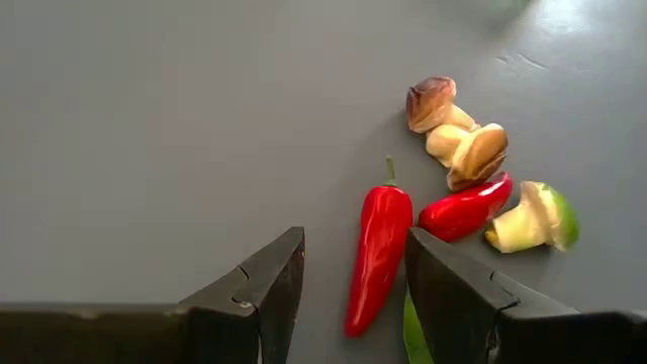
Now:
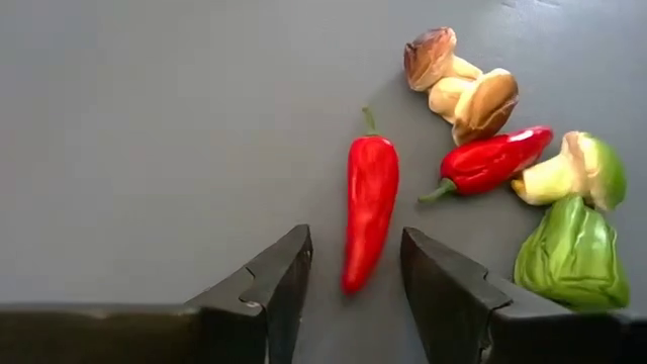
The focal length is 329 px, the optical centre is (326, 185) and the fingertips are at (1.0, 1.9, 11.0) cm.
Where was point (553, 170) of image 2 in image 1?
[519, 220]
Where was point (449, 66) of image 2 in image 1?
[448, 114]
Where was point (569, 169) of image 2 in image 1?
[533, 219]
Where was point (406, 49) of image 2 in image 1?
[410, 92]
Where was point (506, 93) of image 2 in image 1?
[499, 147]
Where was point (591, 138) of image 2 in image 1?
[549, 190]
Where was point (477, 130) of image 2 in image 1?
[471, 180]
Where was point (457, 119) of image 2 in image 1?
[454, 167]
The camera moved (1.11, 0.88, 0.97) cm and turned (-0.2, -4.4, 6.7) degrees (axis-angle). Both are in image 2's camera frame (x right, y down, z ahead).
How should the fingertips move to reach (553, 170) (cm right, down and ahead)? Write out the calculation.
In image 1: (519, 220)
Lens distortion: small
Without the rotation = (519, 220) rotated by (0.2, 4.4, -6.7) degrees = (557, 195)
Shift in y = 195 - 170 = 25 px
Pixels from centre = 195 - 185 = 10 px
Depth = (focal length * move down - pixels from centre * move ahead) / shift = (329 * 0.88 - 10 * 0.97) / 25 = (289.52 - 9.7) / 25 = 279.82 / 25 = 11.2 cm
Right of the camera = (x - centre x) * depth / focal length = (553 - 326) * 11.2 / 329 = 7.7 cm
Down from the camera = (y - centre y) * depth / focal length = (170 - 185) * 11.2 / 329 = -0.5 cm
From the fingertips = (right, down, depth) - fingertips = (7.7, -0.5, 11.2) - (1.0, 1.9, 11.0) = (6.7, -2.4, 0.2) cm
Would closing now pinch that exact spot? no
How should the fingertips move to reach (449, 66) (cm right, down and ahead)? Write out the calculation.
In image 1: (448, 114)
Lens distortion: small
Without the rotation = (448, 114) rotated by (0.2, 4.4, -6.7) degrees = (468, 95)
Shift in y = 95 - 66 = 29 px
Pixels from centre = 95 - 185 = -90 px
Depth = (focal length * move down - pixels from centre * move ahead) / shift = (329 * 0.88 - (-90) * 0.97) / 29 = (289.52 - (-87.3)) / 29 = 376.82 / 29 = 13.0 cm
Right of the camera = (x - centre x) * depth / focal length = (449 - 326) * 13.0 / 329 = 4.9 cm
Down from the camera = (y - centre y) * depth / focal length = (66 - 185) * 13.0 / 329 = -4.7 cm
From the fingertips = (right, down, depth) - fingertips = (4.9, -4.7, 13.0) - (1.0, 1.9, 11.0) = (3.9, -6.6, 2.0) cm
Would closing now pinch that exact spot? no
